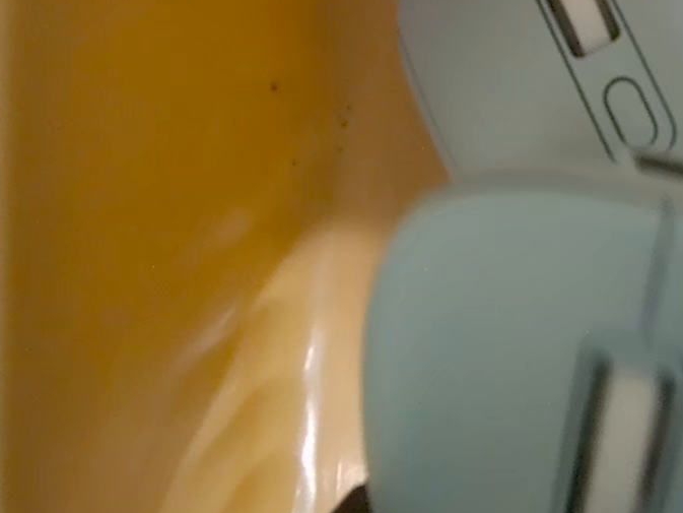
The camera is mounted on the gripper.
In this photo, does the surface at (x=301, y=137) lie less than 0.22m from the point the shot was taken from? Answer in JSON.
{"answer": true}
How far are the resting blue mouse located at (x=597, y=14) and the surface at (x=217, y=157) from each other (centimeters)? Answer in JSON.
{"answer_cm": 5.8}
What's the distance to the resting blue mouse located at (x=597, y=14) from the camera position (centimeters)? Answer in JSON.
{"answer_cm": 8.9}
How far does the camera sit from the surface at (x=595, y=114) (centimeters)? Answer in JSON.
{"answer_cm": 8.9}
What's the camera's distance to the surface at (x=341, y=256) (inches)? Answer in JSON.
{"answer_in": 5.6}
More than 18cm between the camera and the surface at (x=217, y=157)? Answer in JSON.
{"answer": false}
